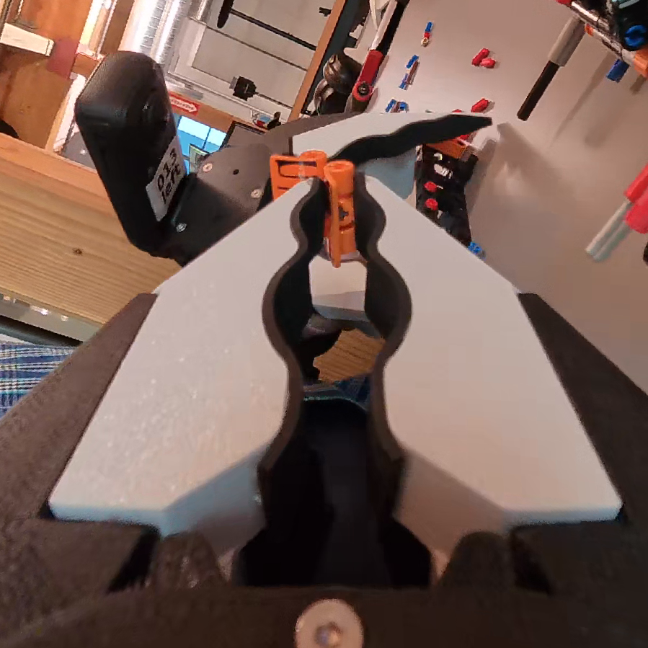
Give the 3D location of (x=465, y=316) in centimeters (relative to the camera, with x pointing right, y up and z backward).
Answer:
(2.2, 0.2, -9.0)

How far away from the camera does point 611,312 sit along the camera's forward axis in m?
0.150

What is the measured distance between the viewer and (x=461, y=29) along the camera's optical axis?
410 mm

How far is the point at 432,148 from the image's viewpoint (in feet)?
0.973

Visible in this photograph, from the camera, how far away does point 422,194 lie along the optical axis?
28.1cm

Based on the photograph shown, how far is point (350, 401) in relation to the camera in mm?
325

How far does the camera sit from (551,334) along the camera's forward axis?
3.44 inches

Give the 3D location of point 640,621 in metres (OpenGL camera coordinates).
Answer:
(0.030, -0.027, -0.059)

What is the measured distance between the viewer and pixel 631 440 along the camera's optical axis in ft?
0.241

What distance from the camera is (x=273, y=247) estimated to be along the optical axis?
104 millimetres

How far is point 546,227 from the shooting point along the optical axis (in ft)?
0.643
